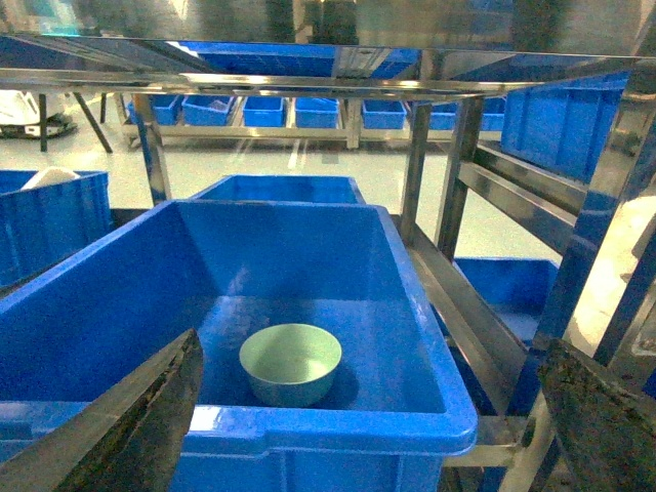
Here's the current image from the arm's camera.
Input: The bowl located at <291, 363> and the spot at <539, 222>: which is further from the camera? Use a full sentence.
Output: Between the bowl located at <291, 363> and the spot at <539, 222>, the greater distance from the camera belongs to the spot at <539, 222>.
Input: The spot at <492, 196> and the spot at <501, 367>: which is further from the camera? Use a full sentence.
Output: Between the spot at <492, 196> and the spot at <501, 367>, the greater distance from the camera belongs to the spot at <492, 196>.
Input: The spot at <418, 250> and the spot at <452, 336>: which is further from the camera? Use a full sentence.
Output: Between the spot at <418, 250> and the spot at <452, 336>, the greater distance from the camera belongs to the spot at <418, 250>.
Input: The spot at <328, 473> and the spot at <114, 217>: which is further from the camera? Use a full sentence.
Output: Between the spot at <328, 473> and the spot at <114, 217>, the greater distance from the camera belongs to the spot at <114, 217>.
